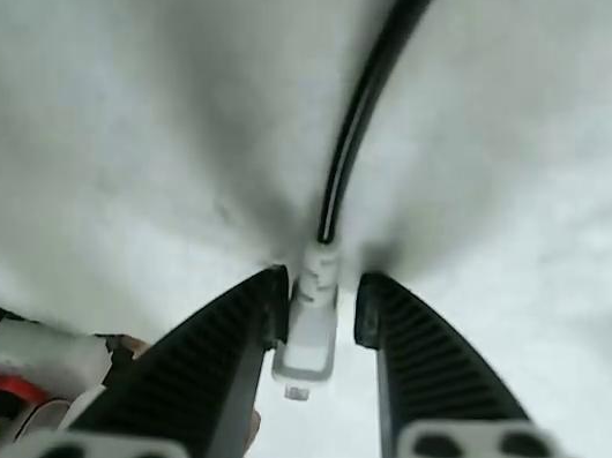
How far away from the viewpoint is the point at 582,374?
0.374 ft

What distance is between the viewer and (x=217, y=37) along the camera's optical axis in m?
0.080

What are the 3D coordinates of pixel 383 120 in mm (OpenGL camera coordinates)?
(12, 17, -80)

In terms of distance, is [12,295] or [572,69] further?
[12,295]

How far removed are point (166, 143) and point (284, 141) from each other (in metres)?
0.027

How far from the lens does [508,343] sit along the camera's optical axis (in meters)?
0.115

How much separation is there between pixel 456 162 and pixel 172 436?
62 millimetres

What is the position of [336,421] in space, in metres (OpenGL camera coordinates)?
(0.011, -0.071, -0.195)

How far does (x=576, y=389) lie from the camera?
4.70 inches

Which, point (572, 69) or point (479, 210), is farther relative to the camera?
point (479, 210)

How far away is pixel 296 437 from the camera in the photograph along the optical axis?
0.749 ft

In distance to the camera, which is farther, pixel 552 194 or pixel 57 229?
pixel 57 229

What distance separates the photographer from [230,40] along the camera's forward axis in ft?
0.261

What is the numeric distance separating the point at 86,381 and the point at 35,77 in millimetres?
140

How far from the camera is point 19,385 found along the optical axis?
0.720ft

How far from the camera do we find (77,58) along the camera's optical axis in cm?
9.5

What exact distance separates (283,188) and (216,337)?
0.106 feet

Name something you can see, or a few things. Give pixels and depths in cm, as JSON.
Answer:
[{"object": "small white plastic two-prong plug", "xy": [306, 331], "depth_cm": 12.2}]
